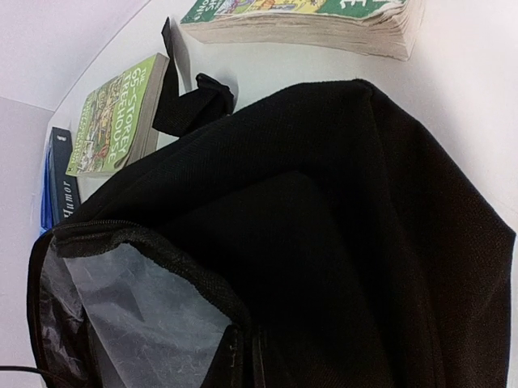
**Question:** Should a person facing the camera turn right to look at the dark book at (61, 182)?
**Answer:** Yes

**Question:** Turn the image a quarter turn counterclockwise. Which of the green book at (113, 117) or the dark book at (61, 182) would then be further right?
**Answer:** The dark book

